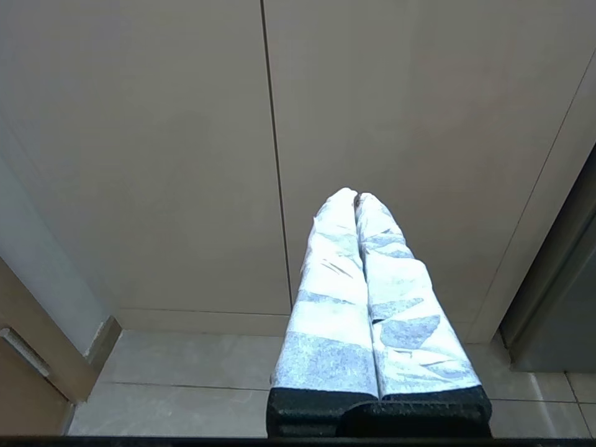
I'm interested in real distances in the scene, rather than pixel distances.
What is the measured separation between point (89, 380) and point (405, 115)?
117.3 cm

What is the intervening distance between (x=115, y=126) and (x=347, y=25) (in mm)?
504

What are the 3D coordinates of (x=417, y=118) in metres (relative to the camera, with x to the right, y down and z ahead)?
(0.219, -0.193, 0.730)

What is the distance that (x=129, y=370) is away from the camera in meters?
1.237

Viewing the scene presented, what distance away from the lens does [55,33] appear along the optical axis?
28.51 inches

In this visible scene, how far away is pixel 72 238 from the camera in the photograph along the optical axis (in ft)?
3.568

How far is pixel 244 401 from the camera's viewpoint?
1124 millimetres

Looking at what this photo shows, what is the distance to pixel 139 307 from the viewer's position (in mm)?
1270

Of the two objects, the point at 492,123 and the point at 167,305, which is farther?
the point at 167,305

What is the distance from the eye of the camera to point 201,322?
129.0 cm

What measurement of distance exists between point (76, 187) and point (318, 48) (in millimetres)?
653

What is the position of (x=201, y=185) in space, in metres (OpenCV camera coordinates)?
(-0.214, -0.085, 0.914)

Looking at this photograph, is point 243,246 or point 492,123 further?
point 243,246

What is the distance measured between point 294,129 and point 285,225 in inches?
10.16

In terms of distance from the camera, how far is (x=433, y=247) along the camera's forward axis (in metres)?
0.926

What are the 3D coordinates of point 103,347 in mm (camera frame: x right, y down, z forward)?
(-608, 392, 1289)

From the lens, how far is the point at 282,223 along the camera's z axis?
0.958 m

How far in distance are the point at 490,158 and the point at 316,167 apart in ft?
1.122

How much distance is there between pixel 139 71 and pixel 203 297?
666 millimetres

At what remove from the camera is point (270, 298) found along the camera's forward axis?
1.167m
